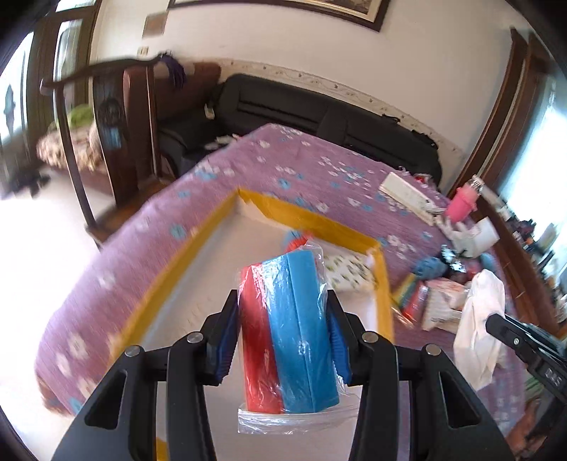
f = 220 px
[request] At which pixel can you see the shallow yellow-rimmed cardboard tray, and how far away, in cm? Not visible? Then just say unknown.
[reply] [198, 245], 23.7 cm
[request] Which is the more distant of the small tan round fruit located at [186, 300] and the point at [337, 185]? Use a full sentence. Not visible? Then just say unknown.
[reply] unknown
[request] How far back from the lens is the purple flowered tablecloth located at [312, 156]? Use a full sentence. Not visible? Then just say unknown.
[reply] Seen from the camera, the purple flowered tablecloth located at [312, 156] lies at a depth of 57.9 cm.
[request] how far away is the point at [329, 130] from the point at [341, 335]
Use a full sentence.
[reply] The 3D distance between the point at [341, 335] and the point at [329, 130] comes to 155.5 cm.
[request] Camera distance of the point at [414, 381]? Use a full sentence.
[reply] Along the camera's viewing axis, the point at [414, 381] is 5.8 cm out.
